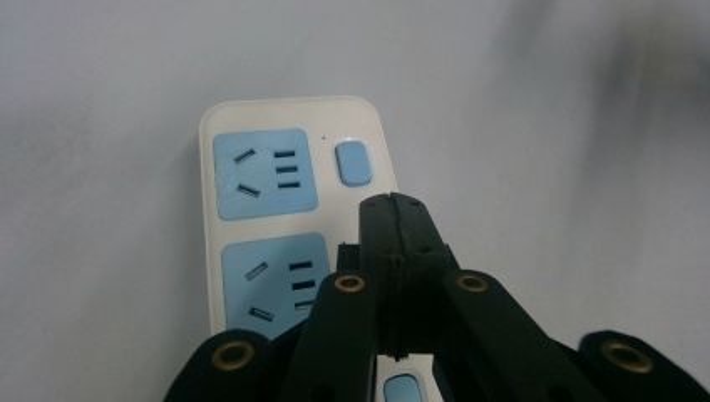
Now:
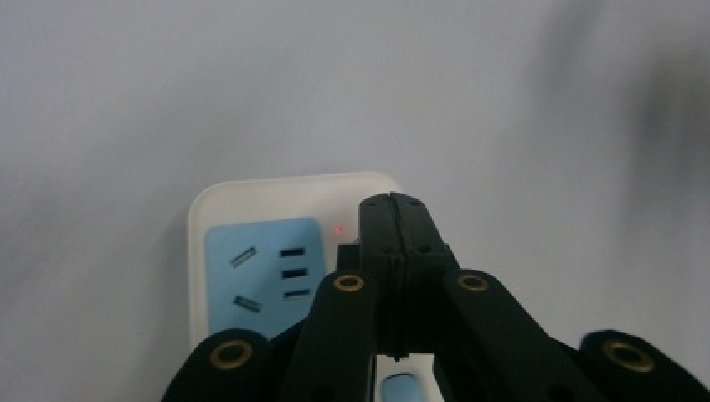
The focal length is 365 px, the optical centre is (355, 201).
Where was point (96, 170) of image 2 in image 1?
[122, 105]
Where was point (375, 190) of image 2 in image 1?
[356, 112]
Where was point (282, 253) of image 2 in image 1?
[277, 155]
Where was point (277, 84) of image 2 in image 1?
[275, 42]
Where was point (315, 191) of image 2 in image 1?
[305, 110]
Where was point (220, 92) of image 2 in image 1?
[226, 47]
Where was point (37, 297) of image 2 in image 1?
[76, 200]
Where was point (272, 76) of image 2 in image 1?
[271, 35]
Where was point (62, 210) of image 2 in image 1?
[95, 135]
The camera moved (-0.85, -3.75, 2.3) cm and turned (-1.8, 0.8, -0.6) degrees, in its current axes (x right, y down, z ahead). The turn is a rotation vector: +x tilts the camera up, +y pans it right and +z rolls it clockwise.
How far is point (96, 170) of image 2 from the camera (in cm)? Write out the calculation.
Same point in image 1: (122, 105)
Lens distortion: small
Corrected for the turn = (122, 105) rotated by (1.8, -0.8, 0.6) degrees = (114, 89)
Parallax in y = 89 - 170 = -81 px
Pixels from centre = 89 - 201 = -112 px
Depth = (focal length * move down - pixels from centre * move ahead) / parallax = (365 * (-3.75) - (-112) * 2.3) / (-81) = (-1368.75 - (-257.6)) / (-81) = -1111.15 / (-81) = 13.7 cm
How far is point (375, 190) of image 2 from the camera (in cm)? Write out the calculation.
Same point in image 1: (356, 112)
Lens distortion: small
Corrected for the turn = (356, 112) rotated by (1.8, -0.8, 0.6) degrees = (352, 100)
Parallax in y = 100 - 190 = -90 px
Pixels from centre = 100 - 201 = -101 px
Depth = (focal length * move down - pixels from centre * move ahead) / parallax = (365 * (-3.75) - (-101) * 2.3) / (-90) = (-1368.75 - (-232.3)) / (-90) = -1136.45 / (-90) = 12.6 cm
